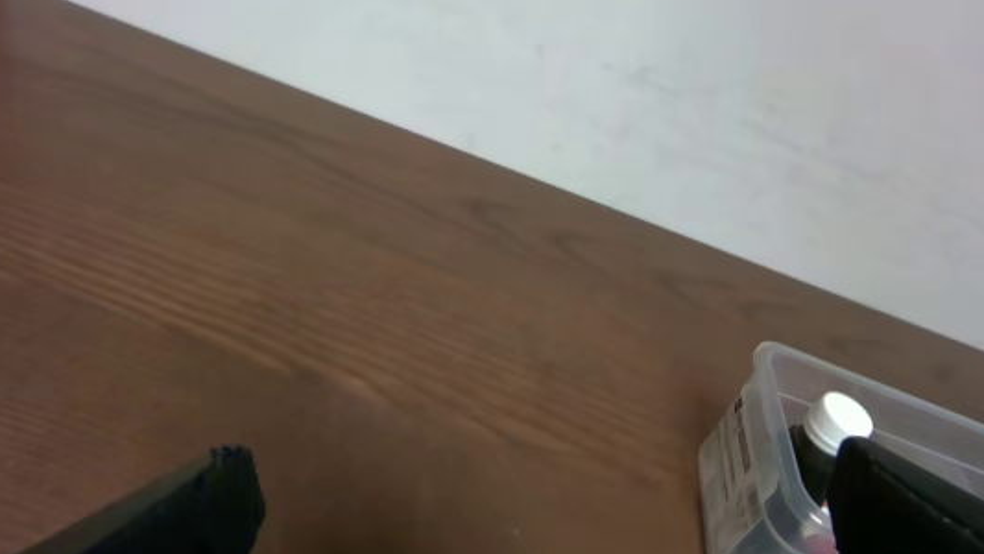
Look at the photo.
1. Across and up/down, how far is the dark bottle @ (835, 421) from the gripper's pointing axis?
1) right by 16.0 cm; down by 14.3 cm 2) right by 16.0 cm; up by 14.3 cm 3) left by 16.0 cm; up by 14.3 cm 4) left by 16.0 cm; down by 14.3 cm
1)
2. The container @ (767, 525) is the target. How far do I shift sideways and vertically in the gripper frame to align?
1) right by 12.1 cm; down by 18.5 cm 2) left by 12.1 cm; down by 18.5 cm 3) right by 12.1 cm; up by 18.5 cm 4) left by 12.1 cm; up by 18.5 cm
1)
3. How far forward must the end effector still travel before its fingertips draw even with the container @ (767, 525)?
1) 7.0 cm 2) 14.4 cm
2)
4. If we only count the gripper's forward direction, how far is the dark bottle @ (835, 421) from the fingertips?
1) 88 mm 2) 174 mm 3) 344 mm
2)
